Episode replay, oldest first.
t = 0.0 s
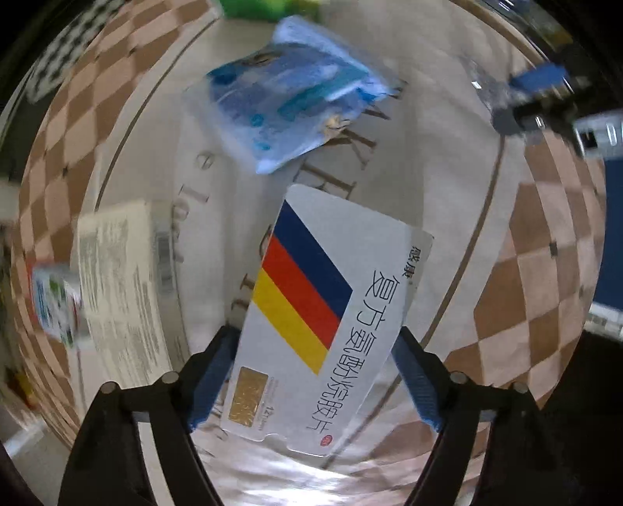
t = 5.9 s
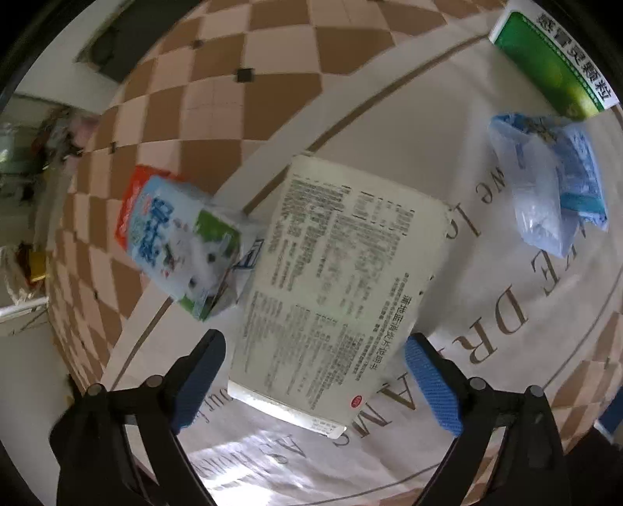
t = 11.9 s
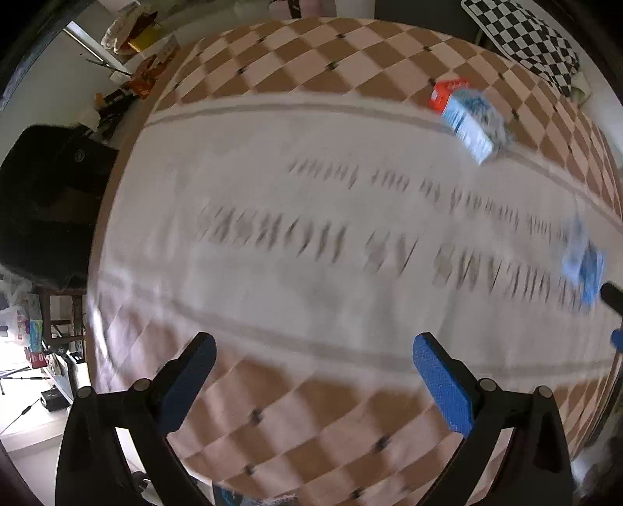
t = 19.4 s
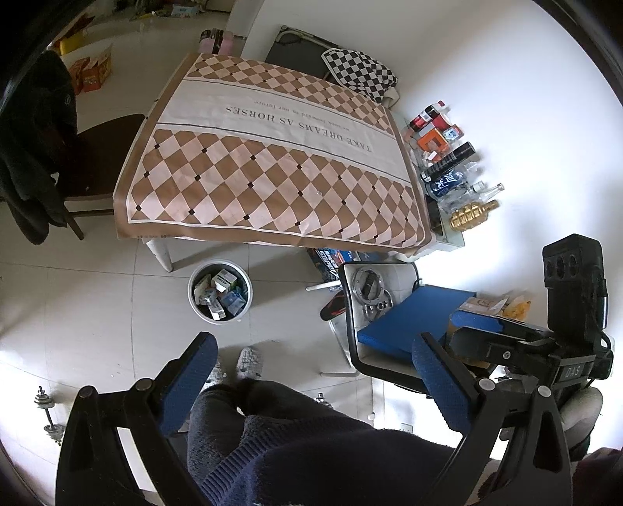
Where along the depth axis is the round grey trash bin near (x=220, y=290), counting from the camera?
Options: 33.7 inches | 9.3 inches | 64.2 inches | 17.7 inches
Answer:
33.7 inches
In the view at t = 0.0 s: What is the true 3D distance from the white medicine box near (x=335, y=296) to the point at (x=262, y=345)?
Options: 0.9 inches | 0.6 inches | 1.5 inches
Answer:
1.5 inches
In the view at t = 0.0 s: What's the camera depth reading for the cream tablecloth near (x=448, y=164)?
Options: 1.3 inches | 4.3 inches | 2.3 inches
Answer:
4.3 inches
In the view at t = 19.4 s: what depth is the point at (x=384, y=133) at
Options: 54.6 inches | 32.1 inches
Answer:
32.1 inches
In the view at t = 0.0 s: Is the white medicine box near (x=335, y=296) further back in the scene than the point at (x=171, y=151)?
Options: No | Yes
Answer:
No
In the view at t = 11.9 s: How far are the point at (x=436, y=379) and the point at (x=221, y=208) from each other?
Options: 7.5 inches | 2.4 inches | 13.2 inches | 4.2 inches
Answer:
7.5 inches
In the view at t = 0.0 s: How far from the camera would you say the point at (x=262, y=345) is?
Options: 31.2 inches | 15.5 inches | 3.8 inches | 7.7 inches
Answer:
3.8 inches
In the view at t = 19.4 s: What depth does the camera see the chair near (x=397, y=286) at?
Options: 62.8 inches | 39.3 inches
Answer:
39.3 inches
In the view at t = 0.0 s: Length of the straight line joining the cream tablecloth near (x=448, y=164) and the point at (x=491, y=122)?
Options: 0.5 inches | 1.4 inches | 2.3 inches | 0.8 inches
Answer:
2.3 inches
